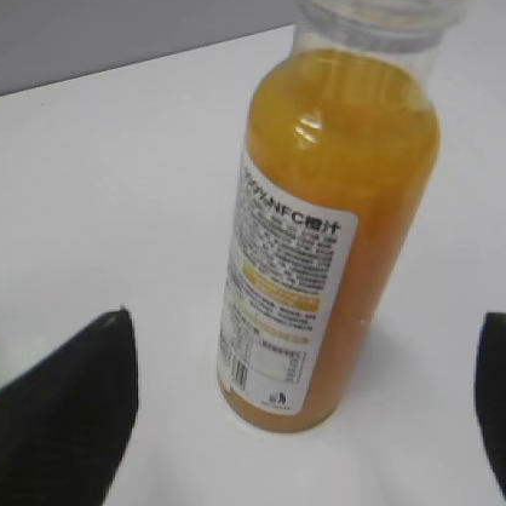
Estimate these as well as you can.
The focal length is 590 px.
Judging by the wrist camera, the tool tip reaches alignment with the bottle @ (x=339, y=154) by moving up.
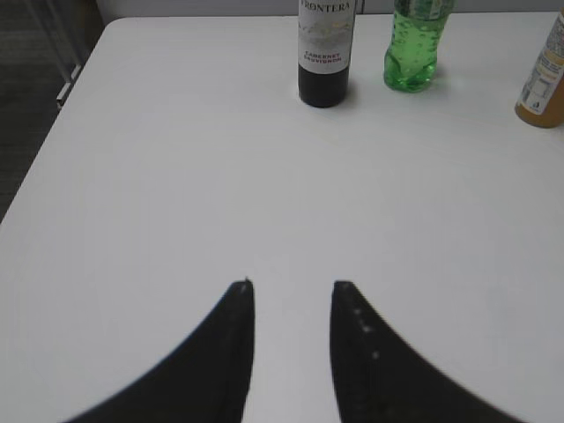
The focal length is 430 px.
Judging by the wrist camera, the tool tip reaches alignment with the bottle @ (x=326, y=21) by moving up.
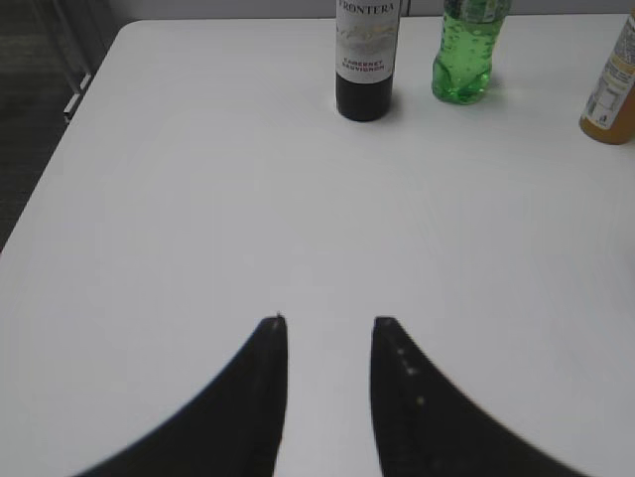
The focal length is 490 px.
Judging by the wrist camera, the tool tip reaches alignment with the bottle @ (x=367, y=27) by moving up.
